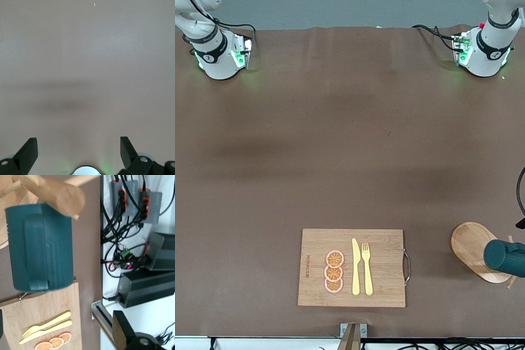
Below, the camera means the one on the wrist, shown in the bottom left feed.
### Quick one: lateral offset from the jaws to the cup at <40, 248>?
left: 1.8 cm

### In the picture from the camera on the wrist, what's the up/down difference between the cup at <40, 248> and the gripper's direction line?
up: 6.2 cm

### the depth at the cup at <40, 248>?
18.4 cm

